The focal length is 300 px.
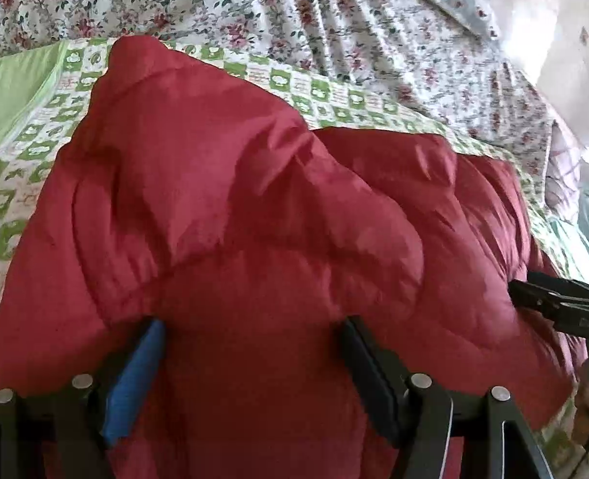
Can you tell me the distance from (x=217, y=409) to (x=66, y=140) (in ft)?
1.13

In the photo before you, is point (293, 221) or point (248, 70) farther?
point (248, 70)

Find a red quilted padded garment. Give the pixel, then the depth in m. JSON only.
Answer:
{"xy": [248, 216], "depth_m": 0.124}

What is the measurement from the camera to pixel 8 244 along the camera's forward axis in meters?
0.15

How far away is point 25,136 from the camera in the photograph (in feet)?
0.79

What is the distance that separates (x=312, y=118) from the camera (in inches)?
18.60

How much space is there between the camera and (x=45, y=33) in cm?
29.0

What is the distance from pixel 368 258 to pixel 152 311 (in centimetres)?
9.0

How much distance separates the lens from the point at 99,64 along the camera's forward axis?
351mm

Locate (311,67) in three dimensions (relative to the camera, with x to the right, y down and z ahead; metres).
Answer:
(0.042, -0.329, 0.507)

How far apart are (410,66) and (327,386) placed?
0.68 metres

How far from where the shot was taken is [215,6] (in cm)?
36.6

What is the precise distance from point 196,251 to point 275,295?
0.117 feet

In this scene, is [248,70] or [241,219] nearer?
[241,219]

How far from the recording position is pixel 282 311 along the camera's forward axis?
109 mm

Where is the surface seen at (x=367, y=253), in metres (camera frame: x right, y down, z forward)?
(0.031, 0.006, 0.125)

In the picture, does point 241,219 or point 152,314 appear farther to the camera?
point 241,219

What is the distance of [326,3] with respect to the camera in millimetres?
416
